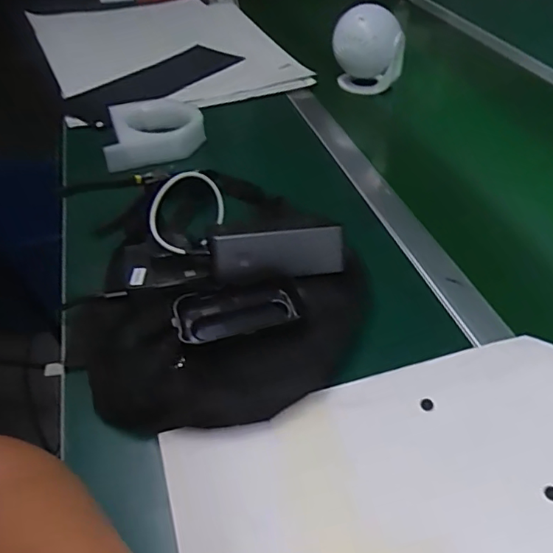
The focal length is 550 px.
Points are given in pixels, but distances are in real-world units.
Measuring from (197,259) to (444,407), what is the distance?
0.248 m

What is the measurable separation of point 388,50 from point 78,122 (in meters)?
0.492

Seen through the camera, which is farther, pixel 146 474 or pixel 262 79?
pixel 262 79

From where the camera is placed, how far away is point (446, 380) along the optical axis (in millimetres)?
452

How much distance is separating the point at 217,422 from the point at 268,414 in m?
0.039

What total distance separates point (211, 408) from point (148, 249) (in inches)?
7.17

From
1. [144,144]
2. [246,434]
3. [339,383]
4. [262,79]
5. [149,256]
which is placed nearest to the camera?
[246,434]

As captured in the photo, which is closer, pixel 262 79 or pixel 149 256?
pixel 149 256

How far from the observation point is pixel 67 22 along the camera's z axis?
4.028 feet

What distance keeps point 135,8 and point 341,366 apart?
49.20 inches

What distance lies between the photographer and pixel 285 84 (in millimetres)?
919

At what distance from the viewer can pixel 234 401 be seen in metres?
0.430

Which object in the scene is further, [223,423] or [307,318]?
[307,318]

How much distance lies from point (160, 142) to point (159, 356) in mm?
370

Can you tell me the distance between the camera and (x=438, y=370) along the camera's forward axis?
46.1 centimetres

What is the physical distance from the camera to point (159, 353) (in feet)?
1.476

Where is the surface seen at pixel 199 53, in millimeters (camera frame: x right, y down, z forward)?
(-151, -438, 1085)

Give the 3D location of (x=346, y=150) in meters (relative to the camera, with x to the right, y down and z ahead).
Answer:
(0.122, -0.222, 0.970)

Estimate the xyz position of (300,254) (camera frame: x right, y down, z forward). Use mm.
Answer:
(22, -21, 517)

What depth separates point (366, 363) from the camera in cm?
46.7

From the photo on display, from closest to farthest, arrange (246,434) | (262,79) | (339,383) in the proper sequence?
(246,434), (339,383), (262,79)

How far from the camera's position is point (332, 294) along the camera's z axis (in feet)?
1.624

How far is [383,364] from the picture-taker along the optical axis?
46.9 centimetres
